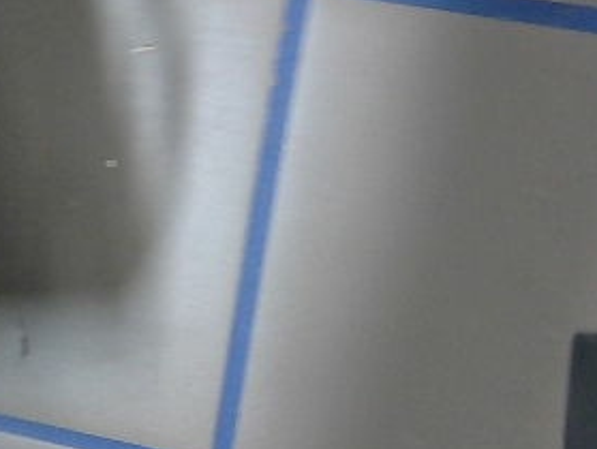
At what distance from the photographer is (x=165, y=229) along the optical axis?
44.0cm

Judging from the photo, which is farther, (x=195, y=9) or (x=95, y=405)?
(x=95, y=405)

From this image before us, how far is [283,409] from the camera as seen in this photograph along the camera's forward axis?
46.8 centimetres

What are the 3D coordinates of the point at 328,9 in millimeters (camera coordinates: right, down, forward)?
(12, -85, 395)

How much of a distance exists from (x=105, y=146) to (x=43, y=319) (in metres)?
0.09

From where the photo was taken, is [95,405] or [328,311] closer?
[328,311]

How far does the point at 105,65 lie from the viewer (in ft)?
1.35

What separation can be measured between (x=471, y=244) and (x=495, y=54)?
0.08m

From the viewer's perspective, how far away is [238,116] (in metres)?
0.42

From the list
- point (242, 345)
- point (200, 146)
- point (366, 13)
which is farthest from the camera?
point (242, 345)

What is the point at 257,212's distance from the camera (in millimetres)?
432

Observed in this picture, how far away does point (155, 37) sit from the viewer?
406mm

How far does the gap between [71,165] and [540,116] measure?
19.7 cm

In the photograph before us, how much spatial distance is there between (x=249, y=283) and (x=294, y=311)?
0.076ft

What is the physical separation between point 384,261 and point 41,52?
0.561ft

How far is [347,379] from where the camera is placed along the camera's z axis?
1.503 feet

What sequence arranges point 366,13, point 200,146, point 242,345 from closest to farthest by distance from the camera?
point 366,13, point 200,146, point 242,345

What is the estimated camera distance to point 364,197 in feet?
1.39

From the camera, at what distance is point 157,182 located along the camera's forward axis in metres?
0.43

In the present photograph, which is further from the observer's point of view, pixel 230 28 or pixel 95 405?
pixel 95 405

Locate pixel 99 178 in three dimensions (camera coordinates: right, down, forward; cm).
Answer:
(-8.7, -2.0, 43.3)

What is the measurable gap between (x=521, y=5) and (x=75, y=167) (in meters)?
0.20

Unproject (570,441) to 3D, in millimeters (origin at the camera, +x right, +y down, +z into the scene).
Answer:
(38, 31, 152)
